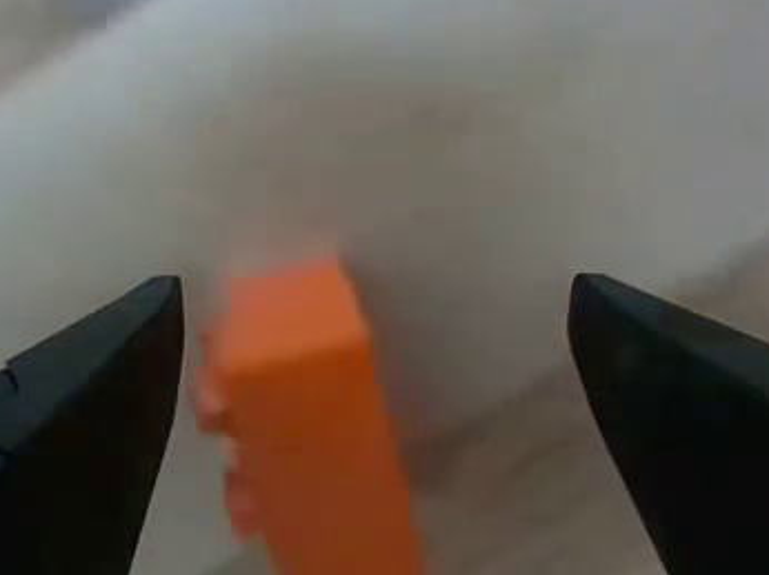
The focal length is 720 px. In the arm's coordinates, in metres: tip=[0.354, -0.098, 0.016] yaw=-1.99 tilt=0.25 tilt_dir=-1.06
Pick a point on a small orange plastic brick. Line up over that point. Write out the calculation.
Small orange plastic brick: at (298, 414)
Going straight down, the gripper lands at: (360, 292)
Gap right in the image: about -0.014 m
Gap up in the image: about -0.007 m
Image right, in the arm's axes = (cos(yaw), sin(yaw)) = (cos(-1.99), sin(-1.99)) = (-0.407, -0.913)
Image up, in the arm's axes = (-sin(yaw), cos(yaw)) = (0.913, -0.407)
Move = gap right * image right + gap up * image up = -0.014 * (-0.407, -0.913) + (-0.007) * (0.913, -0.407) = (-0.001, 0.016) m
New position = tip + move = (0.354, -0.098) + (-0.001, 0.016) = (0.353, -0.082) m
Distance to move = sqrt((-0.001)^2 + 0.016^2) = 0.016 m
Lined up before the move (within 0.02 m)? 0.016 < 0.02, so yes
